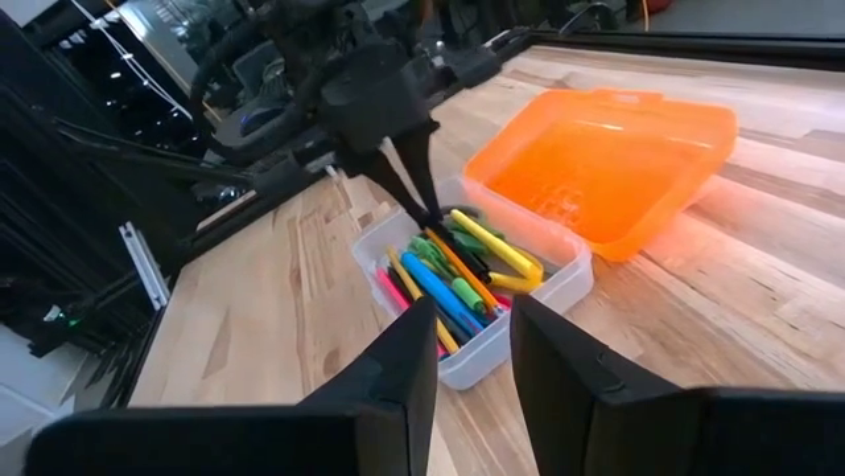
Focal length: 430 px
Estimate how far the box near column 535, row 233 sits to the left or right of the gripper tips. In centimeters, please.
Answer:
right 6.9 cm
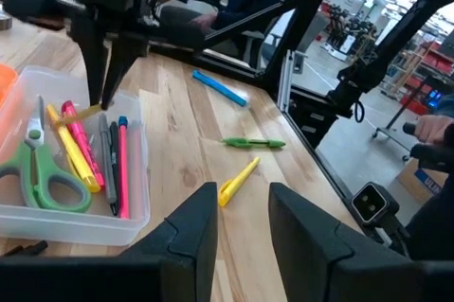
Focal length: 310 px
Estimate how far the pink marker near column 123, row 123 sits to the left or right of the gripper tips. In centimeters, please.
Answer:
left 12.9 cm
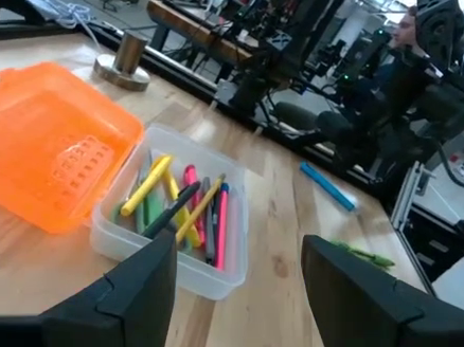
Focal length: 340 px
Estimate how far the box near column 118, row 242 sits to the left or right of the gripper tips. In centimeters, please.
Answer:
left 8.1 cm
